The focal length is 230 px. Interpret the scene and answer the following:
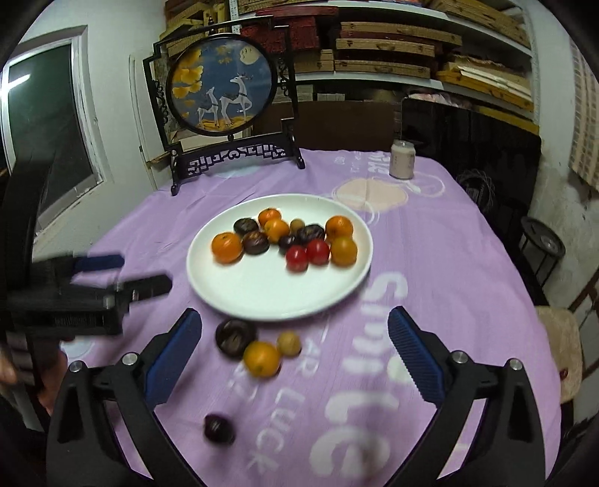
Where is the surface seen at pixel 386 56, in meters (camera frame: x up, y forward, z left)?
(1.029, 0.869, -0.487)

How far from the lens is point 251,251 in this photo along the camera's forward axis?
0.33 m

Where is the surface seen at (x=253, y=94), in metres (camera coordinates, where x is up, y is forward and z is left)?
(0.411, 0.525, 0.118)

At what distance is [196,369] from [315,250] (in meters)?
0.20

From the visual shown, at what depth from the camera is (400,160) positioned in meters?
0.49

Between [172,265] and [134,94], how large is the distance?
1.46 m

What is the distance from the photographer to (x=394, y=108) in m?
0.99

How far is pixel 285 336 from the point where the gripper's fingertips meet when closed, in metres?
0.10

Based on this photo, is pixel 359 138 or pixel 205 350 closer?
pixel 205 350

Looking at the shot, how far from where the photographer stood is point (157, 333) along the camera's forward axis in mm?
234

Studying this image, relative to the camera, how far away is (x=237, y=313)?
221 mm

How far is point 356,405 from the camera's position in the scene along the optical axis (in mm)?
165

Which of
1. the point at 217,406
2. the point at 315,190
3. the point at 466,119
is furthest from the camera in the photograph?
the point at 466,119

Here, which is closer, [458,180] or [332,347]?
[332,347]

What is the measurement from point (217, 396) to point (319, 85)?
4.644 ft

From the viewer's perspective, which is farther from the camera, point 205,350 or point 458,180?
point 458,180

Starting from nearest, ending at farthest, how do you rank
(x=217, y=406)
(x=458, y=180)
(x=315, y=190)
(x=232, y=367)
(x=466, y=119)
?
(x=217, y=406)
(x=232, y=367)
(x=315, y=190)
(x=466, y=119)
(x=458, y=180)

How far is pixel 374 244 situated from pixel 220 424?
0.30 metres

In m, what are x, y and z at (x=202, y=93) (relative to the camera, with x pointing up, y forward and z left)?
(0.408, 0.484, 0.253)

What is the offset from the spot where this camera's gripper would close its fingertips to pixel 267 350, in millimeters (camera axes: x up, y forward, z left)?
(-58, 62, 27)

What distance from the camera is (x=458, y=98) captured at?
892mm

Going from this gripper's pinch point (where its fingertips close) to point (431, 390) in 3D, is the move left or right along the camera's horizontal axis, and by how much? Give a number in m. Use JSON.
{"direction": "right", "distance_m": 0.048}

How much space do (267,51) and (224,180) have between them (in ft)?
1.28

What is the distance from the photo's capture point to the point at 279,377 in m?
0.20

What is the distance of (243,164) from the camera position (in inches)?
25.88

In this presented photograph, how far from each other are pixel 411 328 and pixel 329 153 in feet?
2.31

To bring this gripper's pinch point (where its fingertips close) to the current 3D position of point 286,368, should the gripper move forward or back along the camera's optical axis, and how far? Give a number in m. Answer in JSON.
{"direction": "forward", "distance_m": 0.073}
